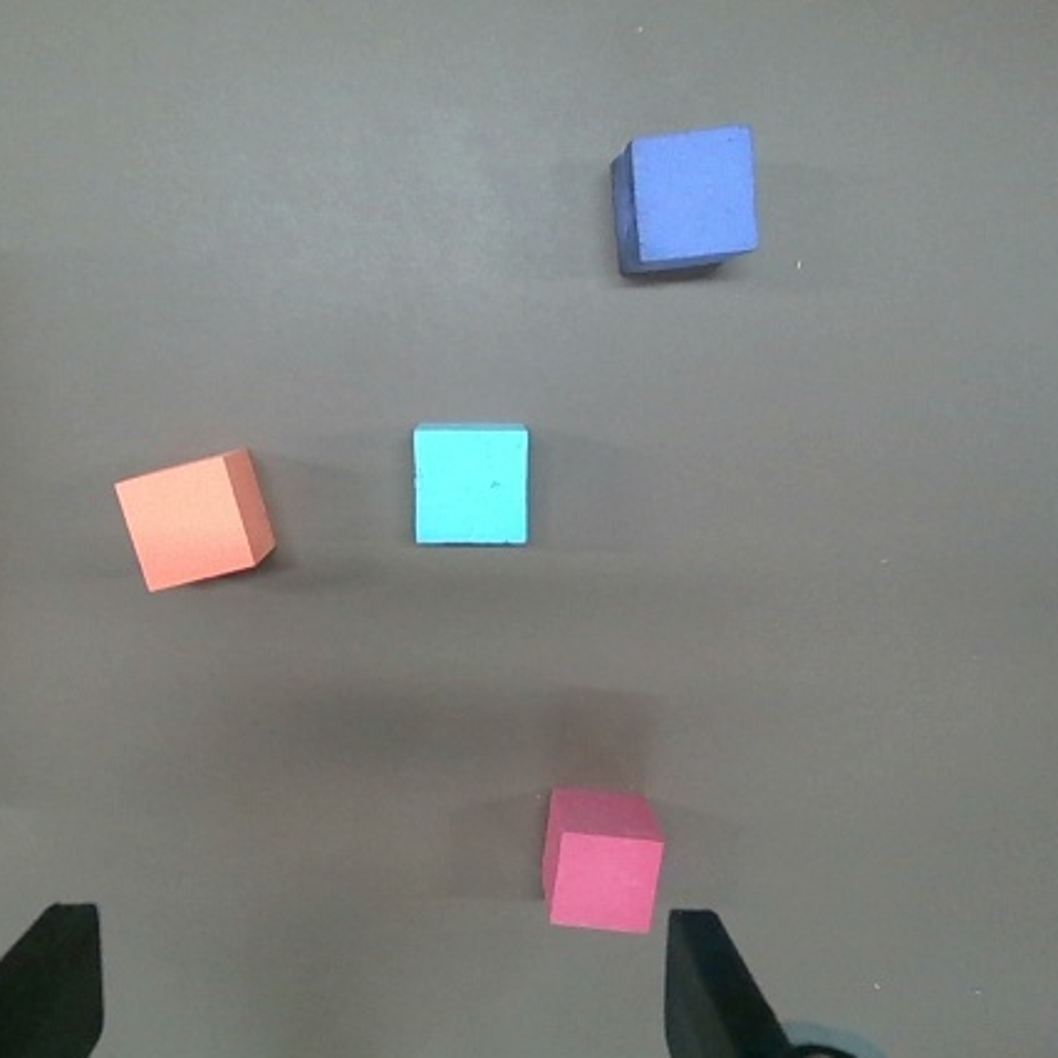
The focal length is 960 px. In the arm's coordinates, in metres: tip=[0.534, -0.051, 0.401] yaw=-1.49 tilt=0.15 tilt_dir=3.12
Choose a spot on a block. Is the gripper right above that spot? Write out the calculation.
Block: pixel (196, 514)
Going straight down, the gripper lands at: (438, 531)
Offset right in the picture ≈ -0.124 m
Offset up in the picture ≈ 0.012 m
Picture right, in the arm's axes = (cos(yaw), sin(yaw)) = (cos(-1.49), sin(-1.49)) = (0.081, -0.997)
Picture up, in the arm's axes = (-sin(yaw), cos(yaw)) = (0.997, 0.081)
Move = offset right × picture right + offset up × picture up = -0.124 × (0.081, -0.997) + 0.012 × (0.997, 0.081) = (0.002, 0.125) m
New position = tip + move = (0.534, -0.051) + (0.002, 0.125) = (0.536, 0.074) m
Distance to move = √(0.002² + 0.125²) = 0.125 m
Lined up (within 0.02 m)? 0.125 ≥ 0.02, so no
